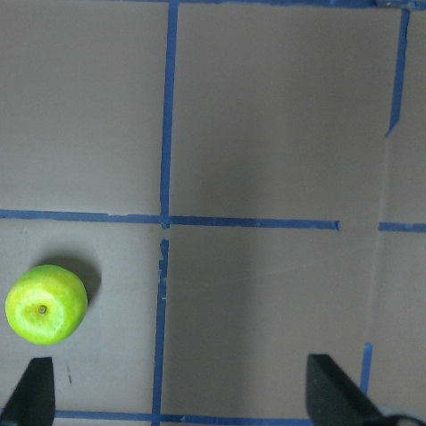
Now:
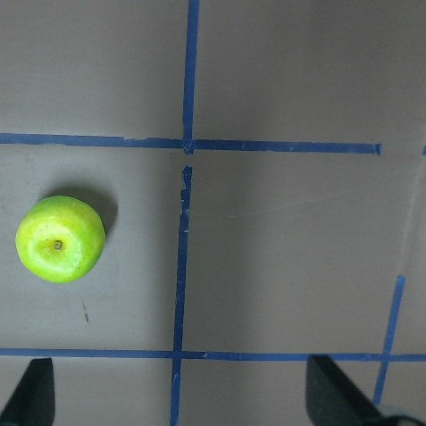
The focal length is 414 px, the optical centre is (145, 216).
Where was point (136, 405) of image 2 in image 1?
out of view
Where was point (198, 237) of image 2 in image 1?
[175, 304]
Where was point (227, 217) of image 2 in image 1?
[201, 286]
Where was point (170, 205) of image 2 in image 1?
[148, 274]
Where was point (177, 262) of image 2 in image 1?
[155, 327]
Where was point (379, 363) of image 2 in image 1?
hidden
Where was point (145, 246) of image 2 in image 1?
[125, 311]
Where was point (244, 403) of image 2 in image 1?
out of view
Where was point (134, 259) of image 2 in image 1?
[115, 324]
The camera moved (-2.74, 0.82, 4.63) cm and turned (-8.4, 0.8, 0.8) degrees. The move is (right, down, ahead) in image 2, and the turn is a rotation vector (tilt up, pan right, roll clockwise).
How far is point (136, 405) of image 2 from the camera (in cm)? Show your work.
Match in image 1: out of view, so can't triangulate
Estimated depth ≈ 49.0 cm
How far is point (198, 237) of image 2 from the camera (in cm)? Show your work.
Match in image 1: (175, 304)
Lens distortion: small
With the camera's turn undone = (175, 304) rotated by (8.4, -0.8, -0.8) degrees = (169, 242)
Parallax in x = 169 - 198 = -29 px
Pixels from centre = 169 - 145 = 24 px
Depth = (focal length · move right - pixels from centre · move ahead) / parallax = (414 · (-2.74) - 24 · 4.63) / (-29) = (-1134.36 - 111.12) / (-29) = -1245.48 / (-29) = 42.9 cm
